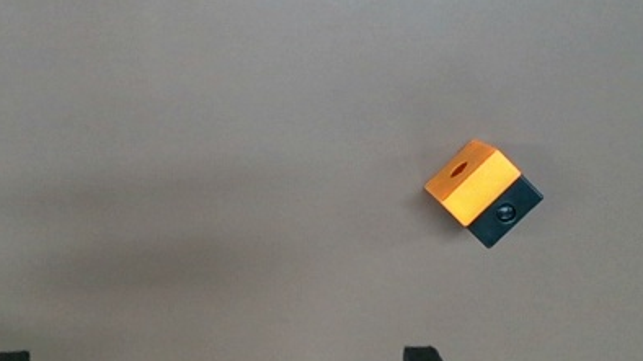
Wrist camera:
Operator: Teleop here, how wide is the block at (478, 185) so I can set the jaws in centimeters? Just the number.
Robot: 8.5
